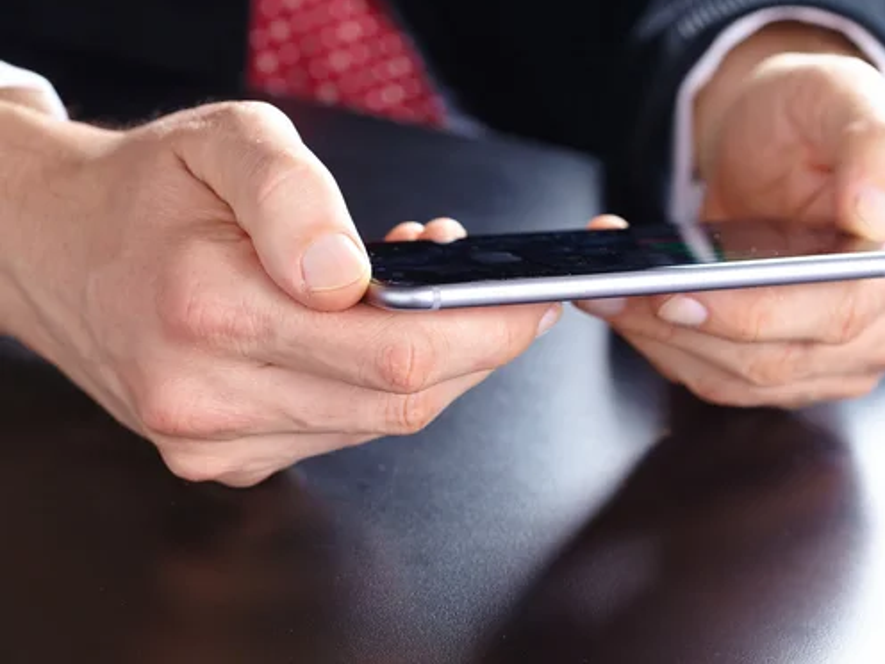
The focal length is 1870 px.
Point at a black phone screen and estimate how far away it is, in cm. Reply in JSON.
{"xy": [596, 250], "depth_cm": 54.4}
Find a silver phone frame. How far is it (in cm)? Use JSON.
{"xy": [645, 282], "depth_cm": 50.4}
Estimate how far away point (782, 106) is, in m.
0.67
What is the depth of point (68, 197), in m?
0.57
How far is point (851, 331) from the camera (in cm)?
58.4
